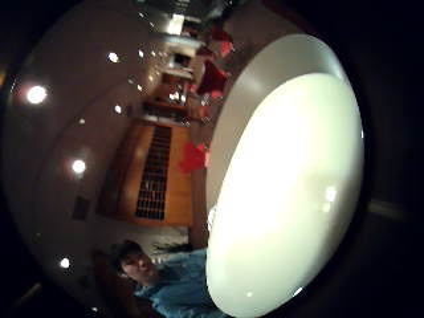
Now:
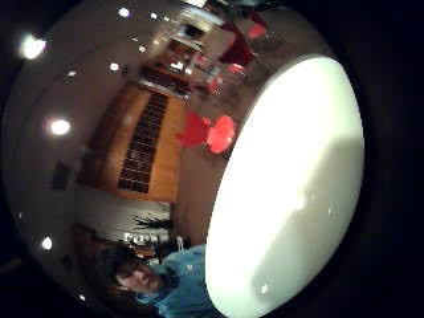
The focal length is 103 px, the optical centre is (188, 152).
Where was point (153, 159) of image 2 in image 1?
[165, 187]
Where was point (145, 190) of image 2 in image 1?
[161, 216]
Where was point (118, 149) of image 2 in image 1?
[132, 181]
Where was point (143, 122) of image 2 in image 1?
[153, 154]
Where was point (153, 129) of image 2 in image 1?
[162, 159]
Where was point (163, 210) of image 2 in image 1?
[181, 234]
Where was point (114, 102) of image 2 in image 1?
[124, 140]
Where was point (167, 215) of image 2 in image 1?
[185, 239]
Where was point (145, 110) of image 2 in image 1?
[152, 143]
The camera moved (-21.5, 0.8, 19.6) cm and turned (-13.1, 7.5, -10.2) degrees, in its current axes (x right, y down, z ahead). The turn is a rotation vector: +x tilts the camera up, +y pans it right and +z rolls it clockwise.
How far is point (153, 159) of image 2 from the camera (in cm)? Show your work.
Match in image 1: (165, 187)
Lens distortion: small
Without the rotation = (165, 187) rotated by (13.1, -7.5, 10.2) degrees = (148, 157)
Parallax in x = 148 - 153 = -5 px, too small to triangulate
Depth ≈ 306.0 cm
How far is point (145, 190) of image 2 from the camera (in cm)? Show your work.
Match in image 1: (161, 216)
Lens distortion: too large to triangulate
Depth ≈ 268.0 cm
